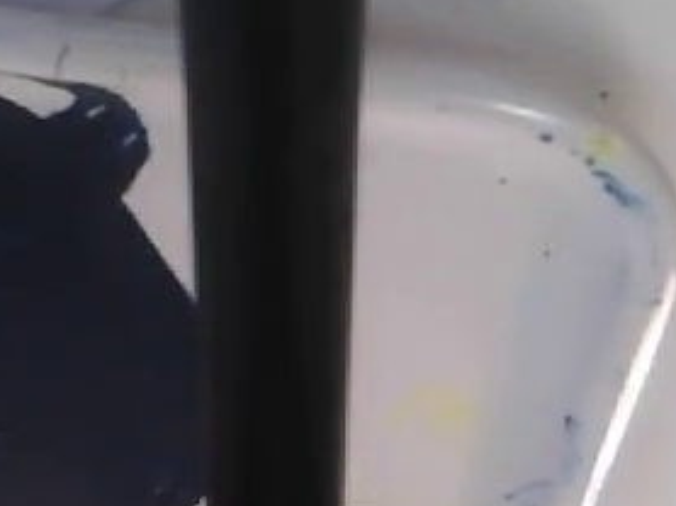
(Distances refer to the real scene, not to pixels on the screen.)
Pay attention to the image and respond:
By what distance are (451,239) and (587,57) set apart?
3.3 cm

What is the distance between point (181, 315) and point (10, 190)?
0.03 m

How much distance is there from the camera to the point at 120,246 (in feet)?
0.55

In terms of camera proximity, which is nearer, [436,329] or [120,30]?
[120,30]

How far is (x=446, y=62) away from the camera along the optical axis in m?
0.14

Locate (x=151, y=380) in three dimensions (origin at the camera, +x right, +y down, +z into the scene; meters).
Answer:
(-0.030, 0.021, 0.191)

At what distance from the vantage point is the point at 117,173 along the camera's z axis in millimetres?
157

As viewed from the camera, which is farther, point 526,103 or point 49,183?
point 49,183

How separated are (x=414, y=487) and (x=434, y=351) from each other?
39mm

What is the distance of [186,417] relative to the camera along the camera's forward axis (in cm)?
19.7

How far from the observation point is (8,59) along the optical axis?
0.445ft

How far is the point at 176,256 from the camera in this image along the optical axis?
16.8 centimetres

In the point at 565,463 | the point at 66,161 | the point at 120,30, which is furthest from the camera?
the point at 565,463

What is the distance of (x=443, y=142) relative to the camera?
14.7cm

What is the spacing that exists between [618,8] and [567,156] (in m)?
0.02

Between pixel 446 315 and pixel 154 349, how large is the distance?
47mm

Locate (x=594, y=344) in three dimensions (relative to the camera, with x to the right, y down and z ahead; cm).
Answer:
(3.5, 1.3, 16.8)

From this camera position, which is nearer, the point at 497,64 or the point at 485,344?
the point at 497,64

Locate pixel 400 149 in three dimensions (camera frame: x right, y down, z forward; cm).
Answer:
(0.8, -1.3, 14.8)

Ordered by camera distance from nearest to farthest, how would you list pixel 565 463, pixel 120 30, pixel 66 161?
1. pixel 120 30
2. pixel 66 161
3. pixel 565 463

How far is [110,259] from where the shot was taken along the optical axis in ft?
0.56

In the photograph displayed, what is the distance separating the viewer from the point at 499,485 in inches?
7.80
